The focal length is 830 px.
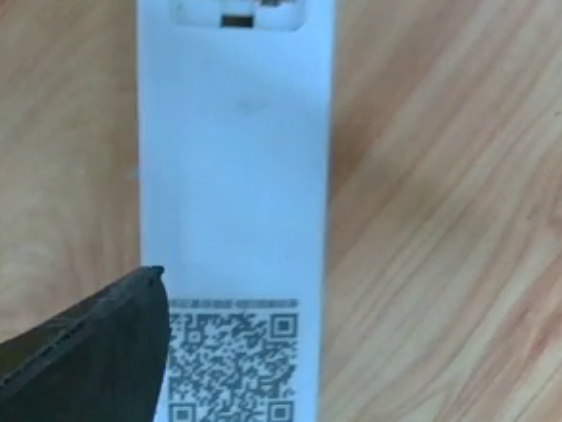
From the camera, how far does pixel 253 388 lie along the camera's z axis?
172 mm

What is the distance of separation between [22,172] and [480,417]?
0.12 meters

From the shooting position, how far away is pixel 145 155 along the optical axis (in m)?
0.16

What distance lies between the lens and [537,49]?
176 millimetres

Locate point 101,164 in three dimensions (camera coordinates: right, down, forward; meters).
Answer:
(-0.036, -0.010, 0.180)

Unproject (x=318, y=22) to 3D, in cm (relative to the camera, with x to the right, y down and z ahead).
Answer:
(0.7, -3.5, 15.4)

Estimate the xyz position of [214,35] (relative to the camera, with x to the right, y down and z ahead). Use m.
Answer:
(-0.011, -0.032, 0.153)

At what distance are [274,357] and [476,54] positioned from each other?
0.252 ft

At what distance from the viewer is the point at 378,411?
0.656ft

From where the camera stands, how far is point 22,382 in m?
0.10

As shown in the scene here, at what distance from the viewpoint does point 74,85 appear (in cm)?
17.5

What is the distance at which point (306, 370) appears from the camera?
17.1 cm

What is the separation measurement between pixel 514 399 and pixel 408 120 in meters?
0.08

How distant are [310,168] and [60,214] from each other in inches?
2.22

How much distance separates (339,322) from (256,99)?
61 millimetres

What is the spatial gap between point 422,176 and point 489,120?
1.9 centimetres

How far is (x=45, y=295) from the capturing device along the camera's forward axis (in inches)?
7.40

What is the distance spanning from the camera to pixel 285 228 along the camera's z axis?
0.17 meters
